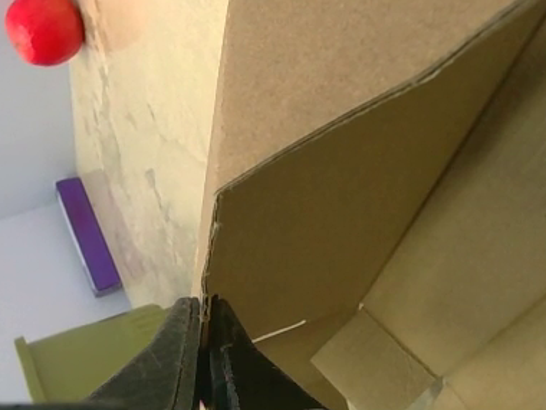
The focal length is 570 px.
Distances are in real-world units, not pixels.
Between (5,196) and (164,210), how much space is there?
42.8cm

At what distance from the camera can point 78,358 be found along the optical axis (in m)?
0.458

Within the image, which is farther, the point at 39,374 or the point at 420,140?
the point at 39,374

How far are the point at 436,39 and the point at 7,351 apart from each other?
0.834 meters

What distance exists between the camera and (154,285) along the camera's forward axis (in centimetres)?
66.4

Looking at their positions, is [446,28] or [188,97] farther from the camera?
[188,97]

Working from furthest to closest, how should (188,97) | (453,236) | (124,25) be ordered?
(124,25), (188,97), (453,236)

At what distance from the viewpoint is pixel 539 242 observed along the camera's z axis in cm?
18.9

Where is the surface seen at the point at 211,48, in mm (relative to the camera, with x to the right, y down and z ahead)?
(-38, -95, 348)

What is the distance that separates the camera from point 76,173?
2.894 ft

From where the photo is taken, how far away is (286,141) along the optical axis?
0.355 ft

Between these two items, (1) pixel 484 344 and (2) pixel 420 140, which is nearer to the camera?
(2) pixel 420 140

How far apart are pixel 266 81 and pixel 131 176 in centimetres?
50.0

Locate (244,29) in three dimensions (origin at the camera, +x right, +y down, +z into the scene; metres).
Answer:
(-0.007, -0.041, 0.136)

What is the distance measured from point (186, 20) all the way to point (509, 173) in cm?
24.5

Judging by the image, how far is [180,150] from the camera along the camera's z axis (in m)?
0.449

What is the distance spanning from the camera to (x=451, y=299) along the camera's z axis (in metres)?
0.232

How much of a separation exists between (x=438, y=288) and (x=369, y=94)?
0.501 feet

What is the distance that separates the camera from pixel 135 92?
50.0 cm

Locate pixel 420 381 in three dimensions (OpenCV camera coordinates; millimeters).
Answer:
(66, 80, 258)

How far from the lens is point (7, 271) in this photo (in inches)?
32.98

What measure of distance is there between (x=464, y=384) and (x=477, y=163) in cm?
10.0

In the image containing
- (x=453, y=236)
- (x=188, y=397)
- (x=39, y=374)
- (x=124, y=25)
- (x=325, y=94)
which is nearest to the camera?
(x=188, y=397)
